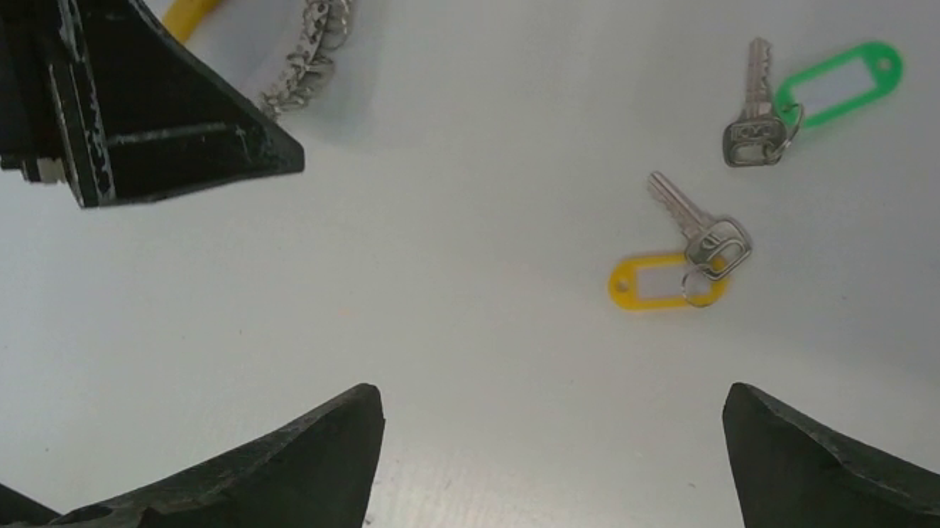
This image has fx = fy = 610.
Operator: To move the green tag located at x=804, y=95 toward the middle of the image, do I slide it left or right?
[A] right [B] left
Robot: B
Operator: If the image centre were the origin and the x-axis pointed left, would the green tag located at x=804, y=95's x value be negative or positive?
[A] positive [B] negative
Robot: B
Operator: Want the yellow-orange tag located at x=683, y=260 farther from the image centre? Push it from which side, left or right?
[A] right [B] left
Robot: B
